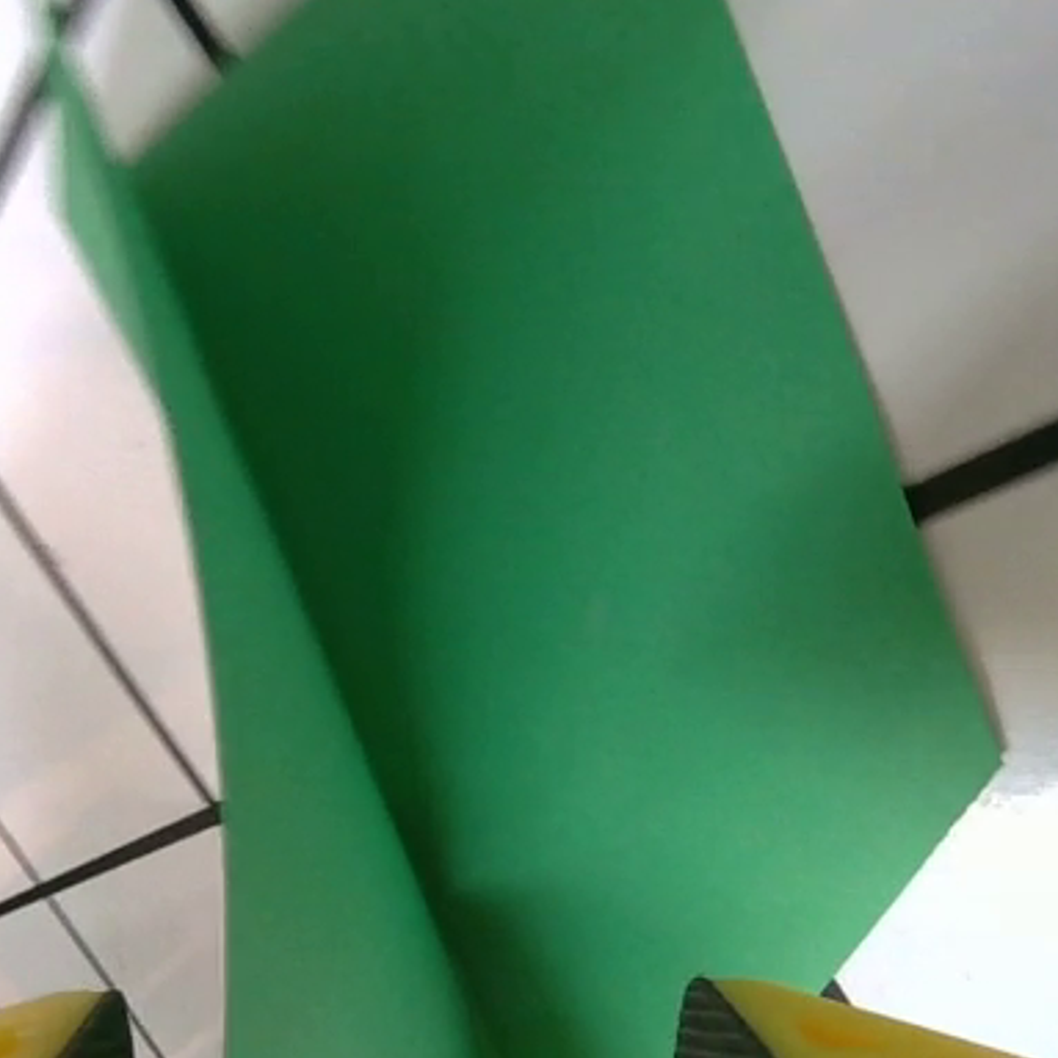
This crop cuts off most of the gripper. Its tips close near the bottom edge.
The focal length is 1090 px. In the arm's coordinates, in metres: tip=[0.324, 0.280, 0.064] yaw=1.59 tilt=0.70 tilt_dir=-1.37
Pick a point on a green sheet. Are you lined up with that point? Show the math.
Green sheet: pixel (598, 708)
Where the gripper would land if lowered vertically: (677, 745)
Offset right in the image: about -0.010 m
Offset up in the image: about 0.001 m
Image right, in the arm's axes = (cos(yaw), sin(yaw)) = (cos(1.59), sin(1.59)) = (-0.019, 1.000)
Image up, in the arm's axes = (-sin(yaw), cos(yaw)) = (-1.000, -0.019)
Move = offset right * image right + offset up * image up = -0.010 * (-0.019, 1.000) + 0.001 * (-1.000, -0.019) = (-0.001, -0.010) m
New position = tip + move = (0.324, 0.280) + (-0.001, -0.010) = (0.323, 0.270) m
Distance to move = sqrt((-0.001)^2 + (-0.010)^2) = 0.010 m
Lined up (within 0.02 m)? 0.010 < 0.02, so yes
